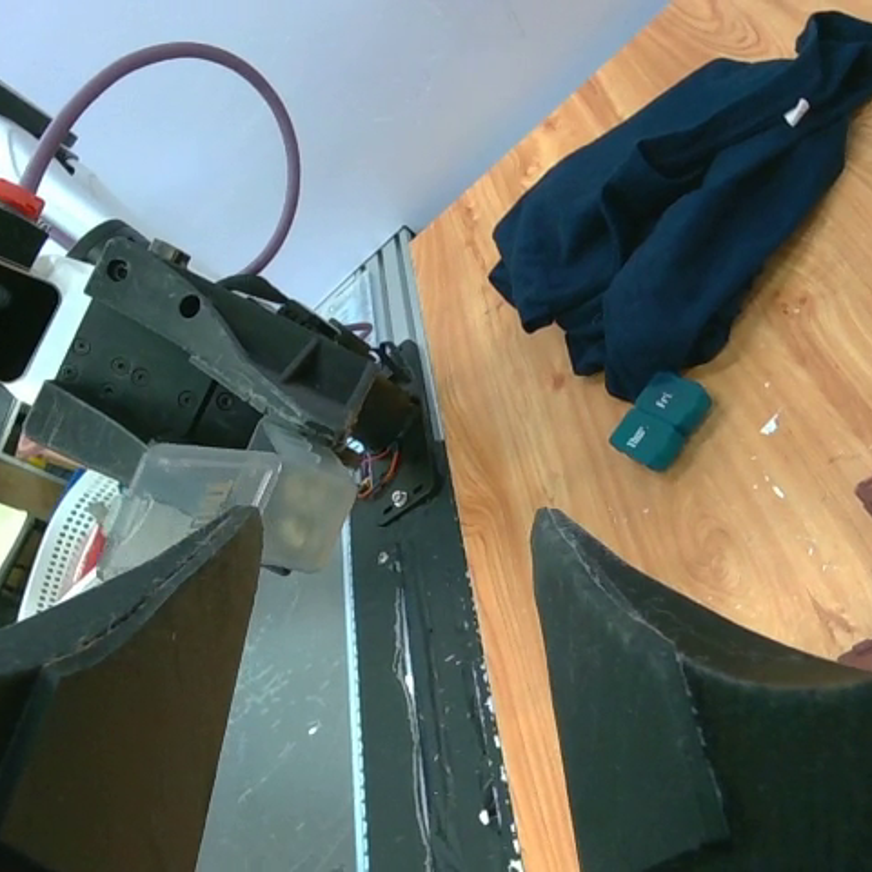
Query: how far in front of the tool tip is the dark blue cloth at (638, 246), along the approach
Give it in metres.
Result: approximately 0.31 metres
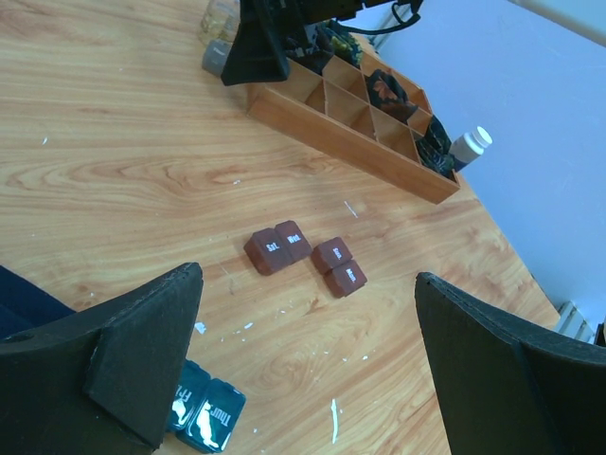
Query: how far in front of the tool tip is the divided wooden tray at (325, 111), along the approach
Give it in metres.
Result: approximately 0.33 metres
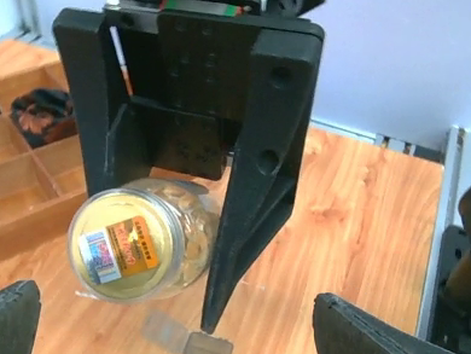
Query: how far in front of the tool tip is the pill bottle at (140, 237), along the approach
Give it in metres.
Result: approximately 0.02 metres
